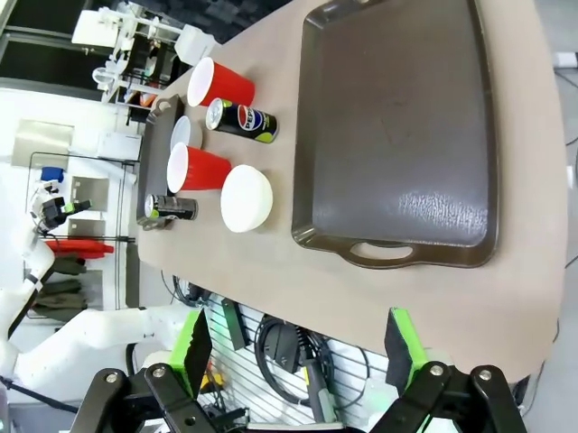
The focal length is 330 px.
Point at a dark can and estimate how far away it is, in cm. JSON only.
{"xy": [231, 117], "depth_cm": 48.4}
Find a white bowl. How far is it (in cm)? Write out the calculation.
Pixel: (247, 193)
Edge pixels: (246, 165), (246, 231)
Apparent size = 231 − 165 = 66 px
Physical size ≈ 10.9 cm
Depth = focal length × physical size ÷ apparent size = 330 × 10.9 ÷ 66 = 54.5 cm
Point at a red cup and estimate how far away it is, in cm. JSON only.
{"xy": [213, 80], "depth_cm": 53.3}
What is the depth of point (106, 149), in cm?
311.1
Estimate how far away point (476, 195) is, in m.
0.307
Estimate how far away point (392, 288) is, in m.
0.381
